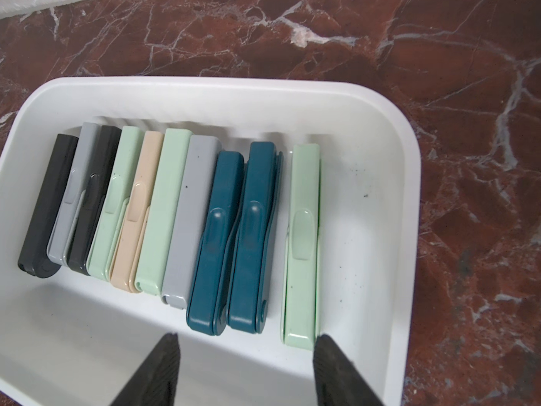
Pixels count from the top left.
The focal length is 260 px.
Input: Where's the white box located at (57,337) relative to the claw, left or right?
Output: left
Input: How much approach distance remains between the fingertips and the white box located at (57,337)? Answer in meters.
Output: 0.111
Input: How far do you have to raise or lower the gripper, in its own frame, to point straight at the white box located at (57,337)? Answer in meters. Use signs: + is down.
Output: 0.147
